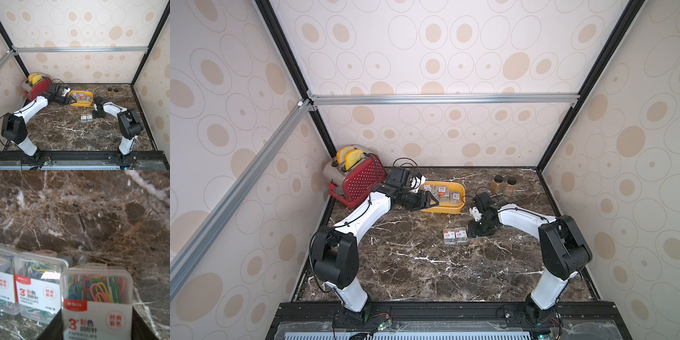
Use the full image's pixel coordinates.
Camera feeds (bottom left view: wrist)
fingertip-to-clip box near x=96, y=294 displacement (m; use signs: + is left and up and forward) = [0.001, 0.037, -0.017]
